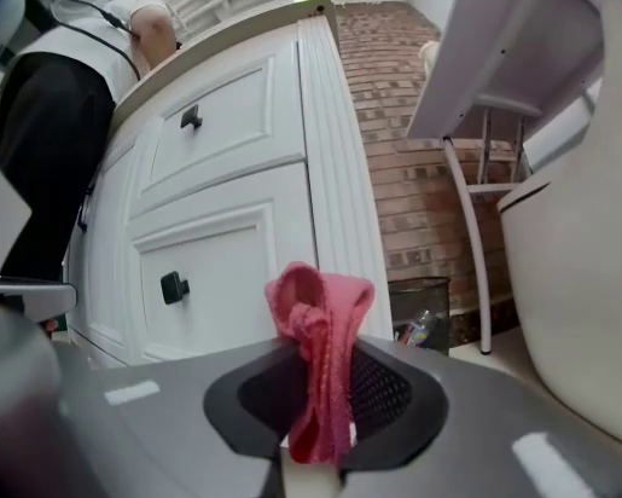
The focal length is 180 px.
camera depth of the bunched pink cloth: 8 cm
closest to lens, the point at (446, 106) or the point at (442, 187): The point at (446, 106)
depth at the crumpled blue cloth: No crumpled blue cloth in view
